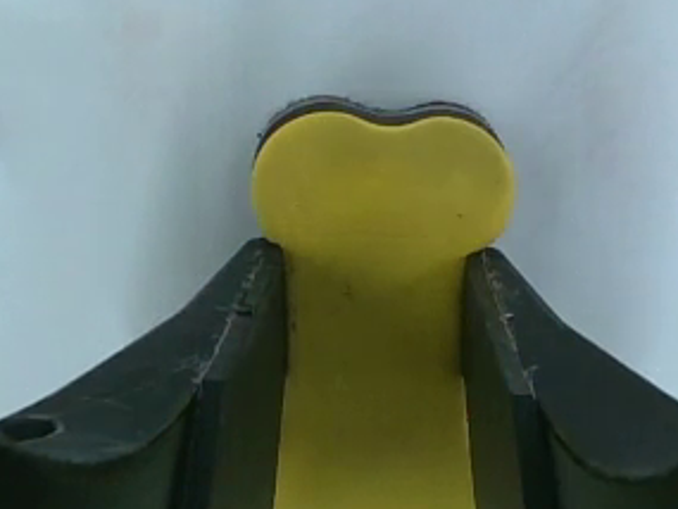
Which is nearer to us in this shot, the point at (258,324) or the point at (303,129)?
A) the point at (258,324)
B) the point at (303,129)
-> A) the point at (258,324)
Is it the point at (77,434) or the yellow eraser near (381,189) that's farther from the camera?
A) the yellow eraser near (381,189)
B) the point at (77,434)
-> A) the yellow eraser near (381,189)
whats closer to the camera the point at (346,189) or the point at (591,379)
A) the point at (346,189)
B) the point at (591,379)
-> B) the point at (591,379)
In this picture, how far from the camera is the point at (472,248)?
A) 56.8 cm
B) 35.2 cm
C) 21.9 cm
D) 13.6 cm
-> D) 13.6 cm
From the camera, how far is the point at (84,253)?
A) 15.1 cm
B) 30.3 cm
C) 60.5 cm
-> A) 15.1 cm
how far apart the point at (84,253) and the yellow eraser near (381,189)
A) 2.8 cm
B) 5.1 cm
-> B) 5.1 cm
